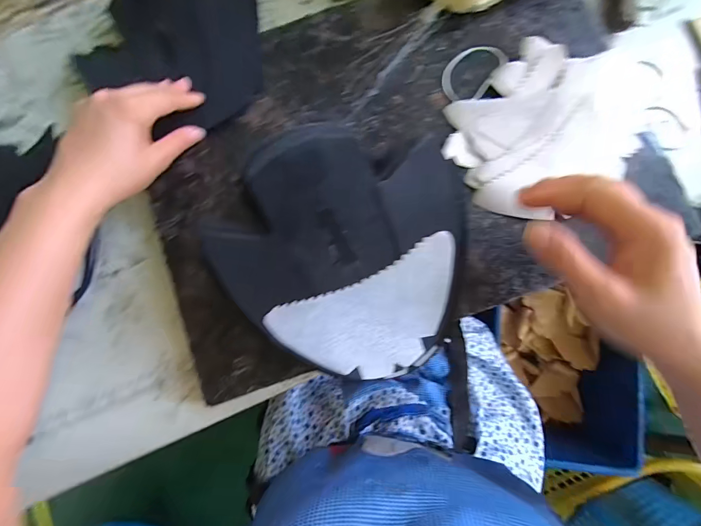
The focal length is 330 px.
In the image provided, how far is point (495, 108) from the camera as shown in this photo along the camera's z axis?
328mm

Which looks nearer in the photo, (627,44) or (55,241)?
(55,241)

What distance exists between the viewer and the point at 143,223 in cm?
35.7

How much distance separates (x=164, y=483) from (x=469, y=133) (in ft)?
4.879

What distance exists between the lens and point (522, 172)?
0.318 m

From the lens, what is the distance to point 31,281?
0.744 ft

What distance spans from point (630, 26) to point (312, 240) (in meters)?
0.404

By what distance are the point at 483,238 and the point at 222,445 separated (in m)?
1.416

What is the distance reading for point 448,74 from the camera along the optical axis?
341 millimetres

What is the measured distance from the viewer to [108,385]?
341mm

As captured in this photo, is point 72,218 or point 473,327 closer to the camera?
point 72,218

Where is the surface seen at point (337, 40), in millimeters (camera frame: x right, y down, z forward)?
(-13, -234, 352)

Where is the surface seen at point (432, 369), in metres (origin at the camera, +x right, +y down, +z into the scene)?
(0.101, 0.132, 0.415)

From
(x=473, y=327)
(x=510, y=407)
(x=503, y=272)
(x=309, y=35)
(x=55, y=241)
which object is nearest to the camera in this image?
(x=55, y=241)

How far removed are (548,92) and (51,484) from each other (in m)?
0.604

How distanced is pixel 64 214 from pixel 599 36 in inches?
20.23

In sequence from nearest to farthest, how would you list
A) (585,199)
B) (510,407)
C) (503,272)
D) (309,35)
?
(585,199) < (503,272) < (309,35) < (510,407)

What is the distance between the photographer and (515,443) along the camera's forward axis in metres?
0.401

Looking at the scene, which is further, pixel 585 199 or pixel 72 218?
pixel 72 218

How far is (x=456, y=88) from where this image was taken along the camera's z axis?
339 mm

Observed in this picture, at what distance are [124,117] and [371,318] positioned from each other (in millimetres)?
254

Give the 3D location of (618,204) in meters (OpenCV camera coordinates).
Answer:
(0.164, -0.036, 0.204)

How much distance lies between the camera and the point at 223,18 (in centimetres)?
35.5
